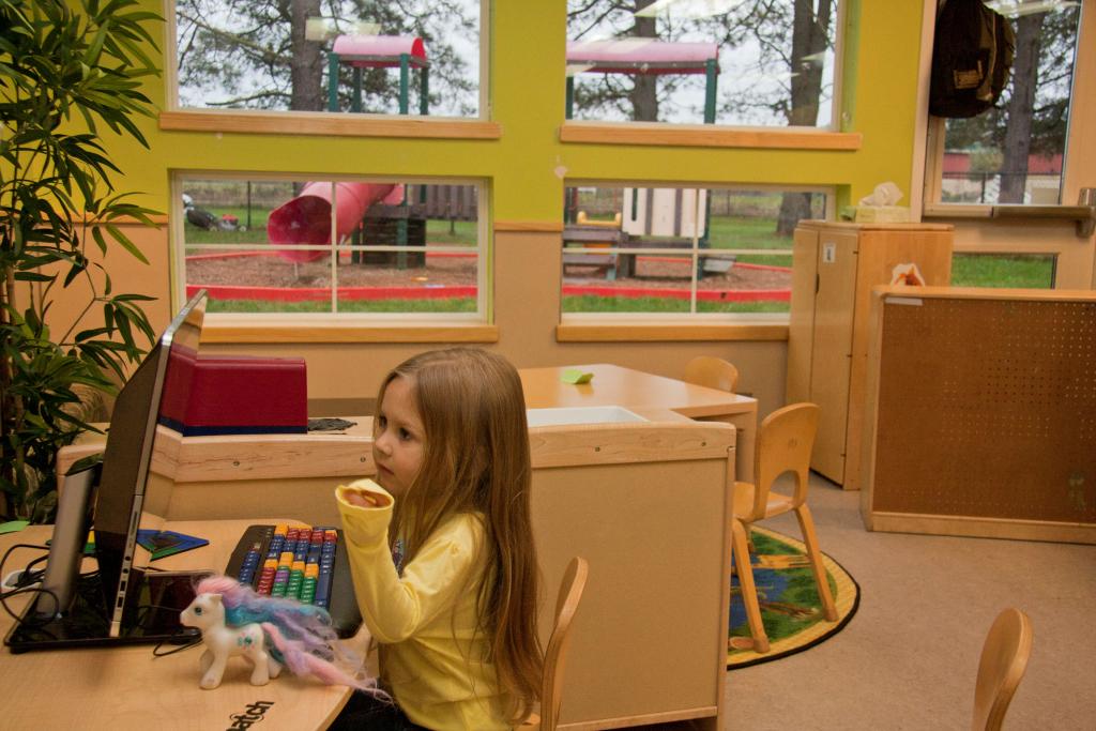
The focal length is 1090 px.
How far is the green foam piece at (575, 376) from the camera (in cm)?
398.9
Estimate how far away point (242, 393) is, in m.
2.197
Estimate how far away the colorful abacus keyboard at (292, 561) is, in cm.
175.5
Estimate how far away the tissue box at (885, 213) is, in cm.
514.5
